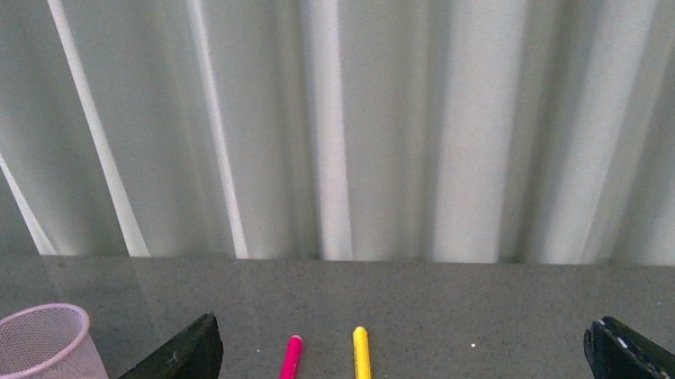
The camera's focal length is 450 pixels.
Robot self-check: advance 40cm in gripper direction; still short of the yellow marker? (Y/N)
N
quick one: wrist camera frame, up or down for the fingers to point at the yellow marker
Down
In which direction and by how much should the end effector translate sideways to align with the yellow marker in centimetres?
0.6cm to the left
